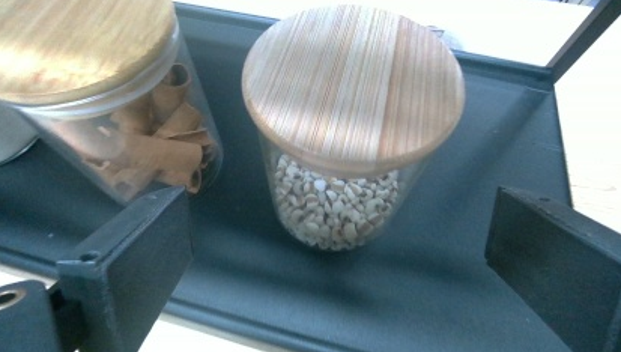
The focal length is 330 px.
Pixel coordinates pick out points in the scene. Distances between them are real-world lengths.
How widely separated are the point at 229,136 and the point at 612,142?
243 mm

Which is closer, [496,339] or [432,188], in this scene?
[496,339]

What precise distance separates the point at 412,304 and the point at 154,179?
0.130 metres

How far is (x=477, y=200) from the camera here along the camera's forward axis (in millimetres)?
173

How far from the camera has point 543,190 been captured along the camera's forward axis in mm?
178

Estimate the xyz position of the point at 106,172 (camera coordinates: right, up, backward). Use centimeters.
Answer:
(-8.5, 0.2, -13.4)

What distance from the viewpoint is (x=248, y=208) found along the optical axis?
169 mm

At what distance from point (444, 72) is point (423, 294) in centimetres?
10.0

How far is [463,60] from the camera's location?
0.219 meters

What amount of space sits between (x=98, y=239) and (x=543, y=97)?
25.0 centimetres

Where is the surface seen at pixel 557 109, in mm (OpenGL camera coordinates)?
(156, 42, -206)

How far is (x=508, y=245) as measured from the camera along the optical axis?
0.280 ft

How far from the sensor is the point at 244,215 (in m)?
0.167

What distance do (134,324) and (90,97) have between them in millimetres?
68

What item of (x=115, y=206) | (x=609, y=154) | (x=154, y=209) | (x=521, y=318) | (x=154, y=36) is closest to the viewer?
(x=154, y=209)

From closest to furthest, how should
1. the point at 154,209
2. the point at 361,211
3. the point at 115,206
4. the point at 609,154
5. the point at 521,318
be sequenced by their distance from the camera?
the point at 154,209 < the point at 361,211 < the point at 521,318 < the point at 115,206 < the point at 609,154

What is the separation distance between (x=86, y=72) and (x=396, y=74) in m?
0.092

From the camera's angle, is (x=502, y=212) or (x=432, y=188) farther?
(x=432, y=188)

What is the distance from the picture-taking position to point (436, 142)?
0.088 m

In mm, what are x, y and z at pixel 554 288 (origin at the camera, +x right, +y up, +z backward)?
(54, -25, -72)

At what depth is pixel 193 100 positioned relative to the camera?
137 mm

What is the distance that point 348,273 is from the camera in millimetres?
154

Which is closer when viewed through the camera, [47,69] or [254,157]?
[47,69]
